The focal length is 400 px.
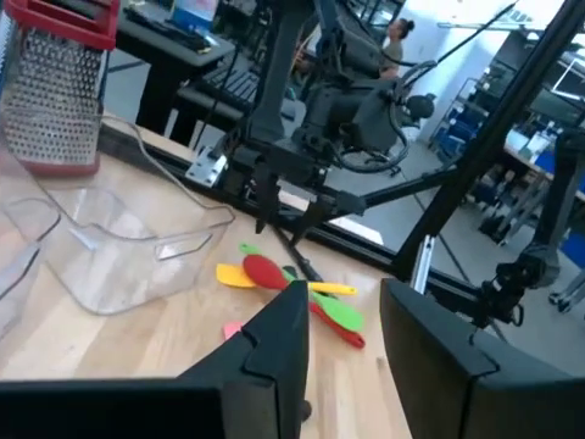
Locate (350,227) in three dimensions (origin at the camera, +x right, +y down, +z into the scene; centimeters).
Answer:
(13.1, 1.8, 88.3)

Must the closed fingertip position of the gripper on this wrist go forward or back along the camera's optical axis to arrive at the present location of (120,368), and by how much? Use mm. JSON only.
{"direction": "forward", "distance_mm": 249}

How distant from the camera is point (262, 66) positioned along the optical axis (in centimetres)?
66.5

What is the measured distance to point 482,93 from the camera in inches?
196.31

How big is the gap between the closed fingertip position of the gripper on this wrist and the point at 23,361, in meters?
0.334

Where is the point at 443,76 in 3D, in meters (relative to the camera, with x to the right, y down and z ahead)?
(1.976, -1.876, 5.105)

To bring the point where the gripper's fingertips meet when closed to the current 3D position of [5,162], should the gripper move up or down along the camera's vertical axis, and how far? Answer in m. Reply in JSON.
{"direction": "up", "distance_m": 0.081}

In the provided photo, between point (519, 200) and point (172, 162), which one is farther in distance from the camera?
point (519, 200)

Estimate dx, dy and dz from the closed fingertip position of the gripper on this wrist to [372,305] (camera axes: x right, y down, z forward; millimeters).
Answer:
(119, 122, 537)

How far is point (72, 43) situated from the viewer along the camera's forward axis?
19.35 inches

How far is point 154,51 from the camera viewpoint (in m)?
0.948

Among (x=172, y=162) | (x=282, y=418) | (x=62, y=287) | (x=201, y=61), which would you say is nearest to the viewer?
(x=282, y=418)

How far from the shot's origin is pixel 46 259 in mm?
424

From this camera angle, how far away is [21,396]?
36 millimetres

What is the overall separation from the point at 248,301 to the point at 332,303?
0.389 ft

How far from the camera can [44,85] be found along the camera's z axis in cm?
49.6

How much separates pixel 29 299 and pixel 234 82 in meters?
0.887

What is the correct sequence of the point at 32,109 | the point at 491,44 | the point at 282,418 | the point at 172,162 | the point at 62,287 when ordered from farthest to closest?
the point at 491,44 > the point at 172,162 > the point at 32,109 > the point at 62,287 > the point at 282,418

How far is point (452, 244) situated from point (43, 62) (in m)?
4.066

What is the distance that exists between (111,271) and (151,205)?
0.255 m

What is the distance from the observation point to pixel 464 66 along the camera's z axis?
498.6 centimetres

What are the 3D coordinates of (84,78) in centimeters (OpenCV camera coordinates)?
(-27.1, -18.4, 52.1)

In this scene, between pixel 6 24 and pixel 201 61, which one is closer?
pixel 6 24

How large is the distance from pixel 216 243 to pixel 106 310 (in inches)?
5.19

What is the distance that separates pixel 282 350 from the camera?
67 millimetres

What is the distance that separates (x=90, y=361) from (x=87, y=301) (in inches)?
2.54

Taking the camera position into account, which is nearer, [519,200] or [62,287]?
[62,287]
